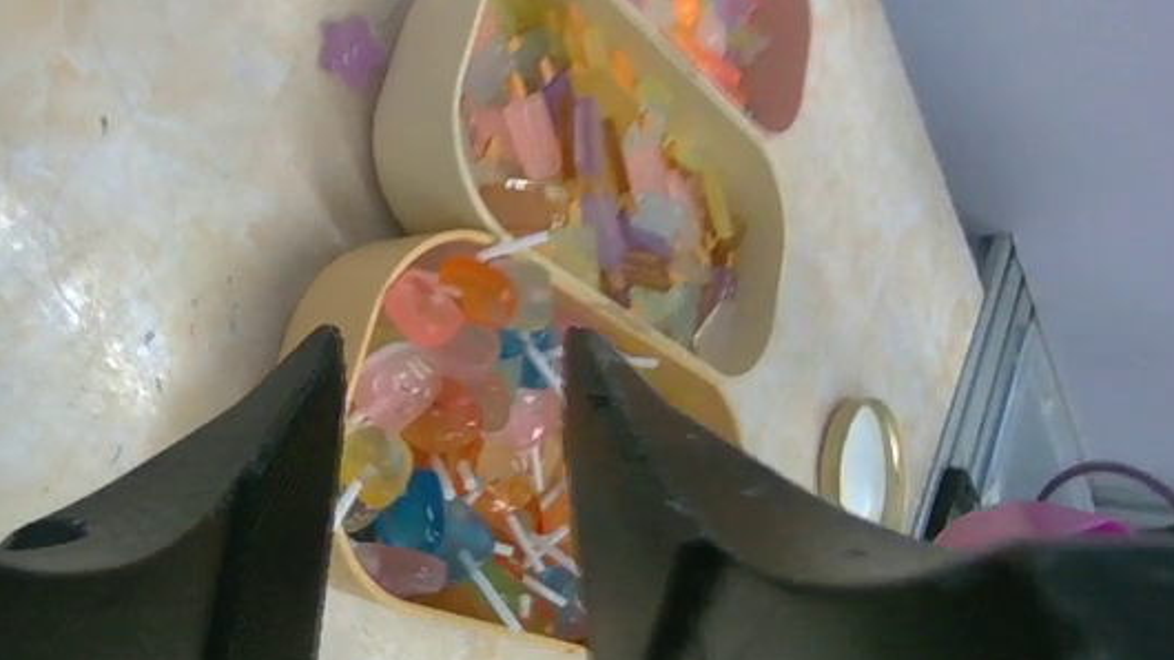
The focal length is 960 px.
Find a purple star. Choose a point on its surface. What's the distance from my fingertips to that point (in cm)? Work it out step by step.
Where the fingertips would meet: at (454, 353), depth ~ 14.9 cm
Purple star: at (351, 49), depth ~ 29.5 cm
Ahead = object depth - fingertip depth = 29.5 - 14.9 = 14.6 cm
Right of the fingertips ~ -3.2 cm
Down from the fingertips ~ -7.4 cm
Total distance = sqrt(ahead**2 + right**2 + down**2) = sqrt(14.6**2 + (-3.2)**2 + (-7.4)**2) = 16.7 cm
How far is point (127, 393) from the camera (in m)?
0.24
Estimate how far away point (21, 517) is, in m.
0.22
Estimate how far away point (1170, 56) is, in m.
0.58
